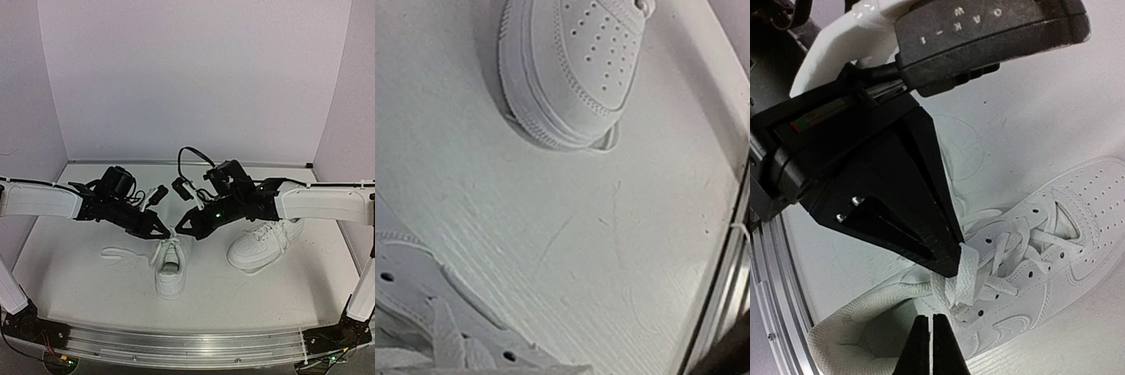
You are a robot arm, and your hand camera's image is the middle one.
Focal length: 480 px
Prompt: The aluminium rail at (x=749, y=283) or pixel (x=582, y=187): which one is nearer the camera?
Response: pixel (x=582, y=187)

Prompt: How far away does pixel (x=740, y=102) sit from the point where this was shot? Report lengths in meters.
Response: around 0.58 meters

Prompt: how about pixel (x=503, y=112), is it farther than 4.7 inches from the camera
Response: yes

